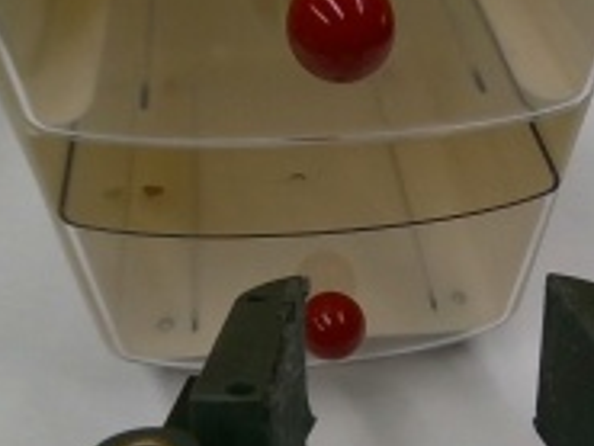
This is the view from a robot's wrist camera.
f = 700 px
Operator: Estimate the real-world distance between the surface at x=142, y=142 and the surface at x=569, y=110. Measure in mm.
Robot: 93 mm.
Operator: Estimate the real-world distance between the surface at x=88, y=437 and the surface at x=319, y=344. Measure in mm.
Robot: 88 mm.
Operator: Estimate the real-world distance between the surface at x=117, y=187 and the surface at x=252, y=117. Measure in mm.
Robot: 36 mm.
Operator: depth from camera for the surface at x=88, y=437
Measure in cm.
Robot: 21.4 cm.
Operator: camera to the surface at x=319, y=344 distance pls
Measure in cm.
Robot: 17.2 cm.
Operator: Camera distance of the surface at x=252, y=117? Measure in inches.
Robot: 5.9 in.
